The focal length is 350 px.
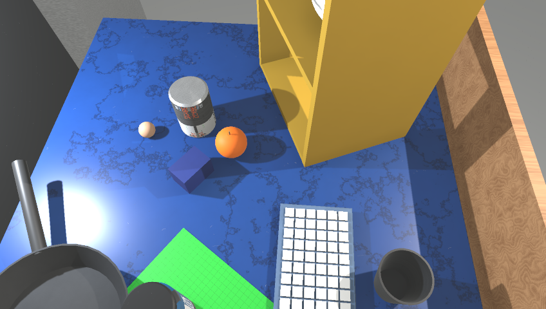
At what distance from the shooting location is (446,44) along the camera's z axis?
0.507 meters

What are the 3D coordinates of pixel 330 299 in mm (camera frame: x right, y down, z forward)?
(91, 229, 559)

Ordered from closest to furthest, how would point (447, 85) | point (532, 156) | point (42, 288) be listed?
1. point (532, 156)
2. point (42, 288)
3. point (447, 85)

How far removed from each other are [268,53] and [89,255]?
0.533 meters

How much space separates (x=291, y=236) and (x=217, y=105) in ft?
1.096

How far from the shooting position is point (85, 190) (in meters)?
0.675

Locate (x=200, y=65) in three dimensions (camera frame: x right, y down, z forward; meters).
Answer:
(-0.171, -0.210, 0.834)

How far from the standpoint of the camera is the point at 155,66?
32.78 inches

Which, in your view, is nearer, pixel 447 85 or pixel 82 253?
pixel 82 253

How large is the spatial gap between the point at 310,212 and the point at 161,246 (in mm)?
269

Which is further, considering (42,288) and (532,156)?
(42,288)

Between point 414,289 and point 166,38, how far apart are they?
2.524 ft

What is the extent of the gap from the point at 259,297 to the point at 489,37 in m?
0.626

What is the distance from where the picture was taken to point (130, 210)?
655 millimetres

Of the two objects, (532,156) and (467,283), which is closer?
(532,156)

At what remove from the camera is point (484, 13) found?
69.5cm

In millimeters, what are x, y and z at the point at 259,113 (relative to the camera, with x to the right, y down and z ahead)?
(-30, -88, 764)

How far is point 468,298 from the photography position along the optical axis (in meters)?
0.578

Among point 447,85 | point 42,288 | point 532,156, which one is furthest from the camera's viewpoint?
point 447,85

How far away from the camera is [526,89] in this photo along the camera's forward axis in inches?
73.56

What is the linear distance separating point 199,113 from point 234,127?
7.0 cm

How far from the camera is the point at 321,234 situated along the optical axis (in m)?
0.612

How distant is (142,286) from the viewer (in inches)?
17.71
